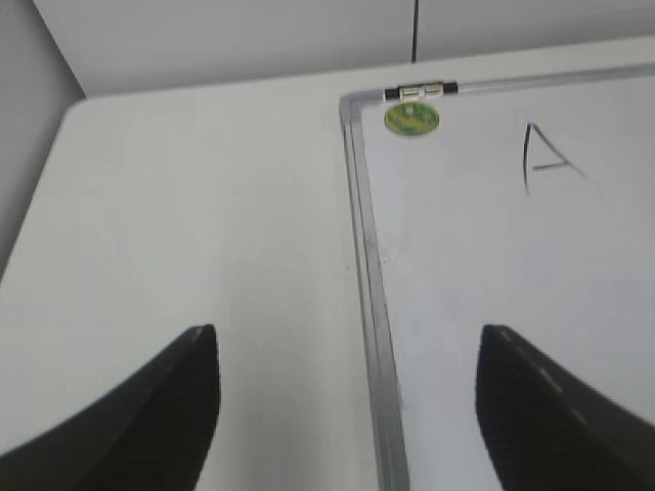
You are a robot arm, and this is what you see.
> How far from the spot at (482,77) is the spot at (474,169)? Give it in m. A rough figure will do. Just the number.
0.14
> Which of the spot at (133,202) and the spot at (555,407) is the camera farther from?
spot at (133,202)
> Is the spot at (197,16) more remote from the camera than the spot at (412,354)? (Y/N)
Y
